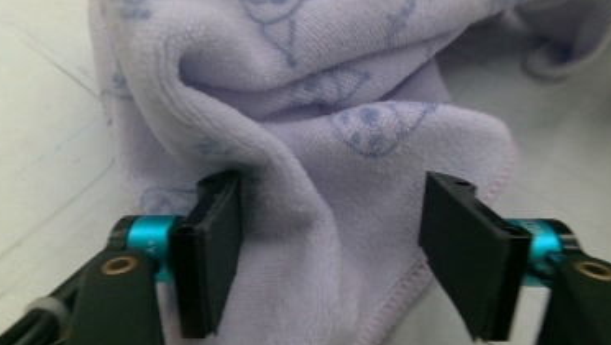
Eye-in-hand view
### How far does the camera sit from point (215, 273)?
around 73 mm

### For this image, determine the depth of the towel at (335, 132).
around 98 mm

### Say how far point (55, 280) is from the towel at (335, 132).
around 96 mm

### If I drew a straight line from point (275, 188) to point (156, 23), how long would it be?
around 46 mm

